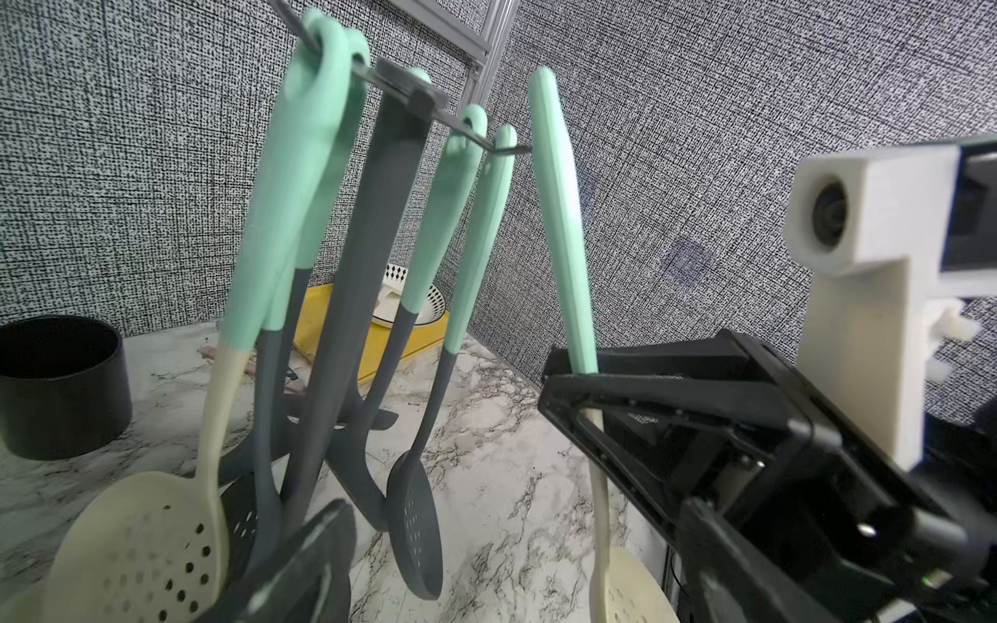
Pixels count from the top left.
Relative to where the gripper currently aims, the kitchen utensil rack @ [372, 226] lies 0.057 metres to the left and 0.055 metres up.
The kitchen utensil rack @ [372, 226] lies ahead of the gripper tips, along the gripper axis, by 0.081 metres.
